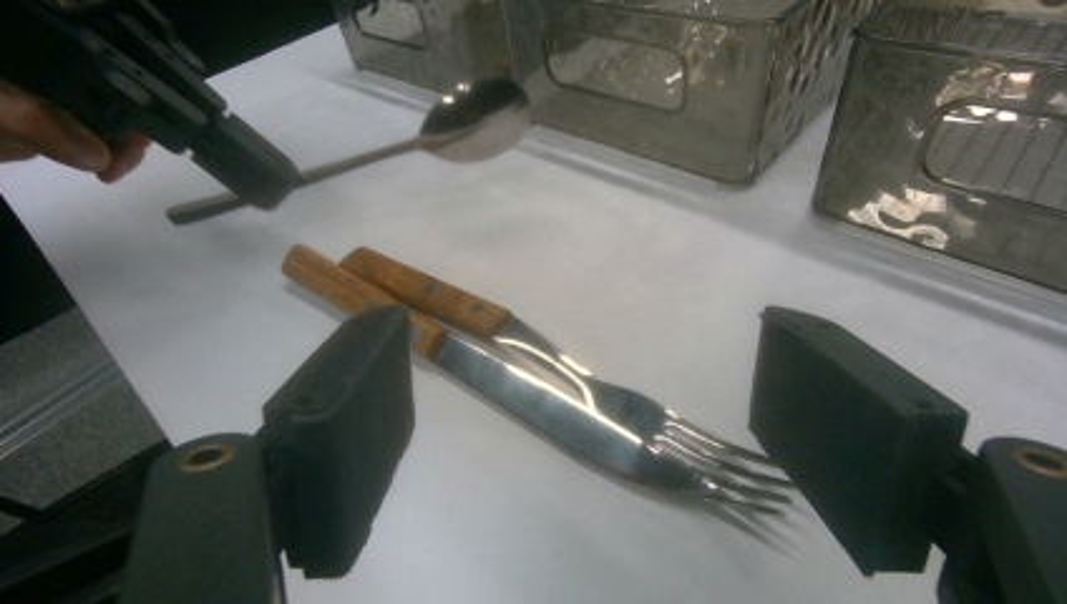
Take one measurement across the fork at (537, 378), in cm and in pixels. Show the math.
True span ≈ 2.6 cm
Endpoints: (517, 416), (554, 350)
Span in pixels = sqrt((554 - 517)^2 + (416 - 350)^2) = 76 px
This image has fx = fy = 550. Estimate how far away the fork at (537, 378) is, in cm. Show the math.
Depth = focal length * true span / span in pixels = 550 * 2.6 / 76 = 18.8 cm
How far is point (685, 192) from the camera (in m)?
0.266
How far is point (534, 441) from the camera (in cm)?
18.1
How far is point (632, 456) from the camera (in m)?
0.168
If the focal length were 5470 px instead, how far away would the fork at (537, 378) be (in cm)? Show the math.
Depth = focal length * true span / span in pixels = 5470 * 2.6 / 76 = 187.1 cm
